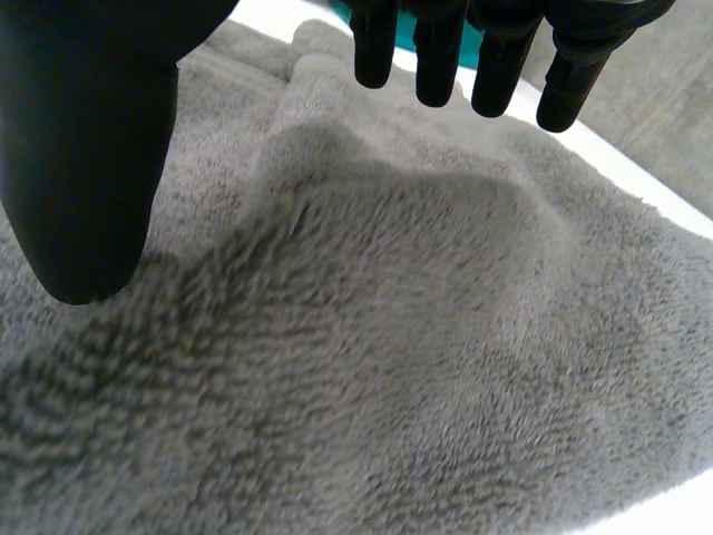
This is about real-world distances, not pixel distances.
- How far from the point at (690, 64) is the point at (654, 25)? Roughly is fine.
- Approx. 76 mm.
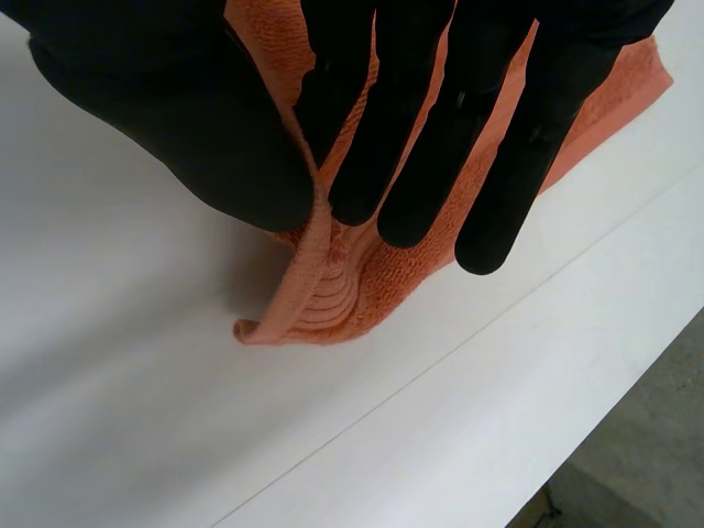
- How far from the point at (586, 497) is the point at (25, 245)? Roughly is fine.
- Approx. 1471 mm.
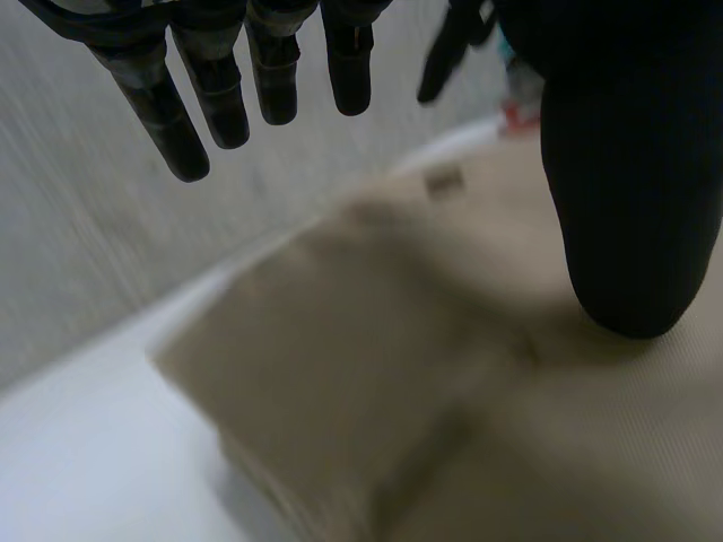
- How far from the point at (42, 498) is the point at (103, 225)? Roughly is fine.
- Approx. 339 mm.
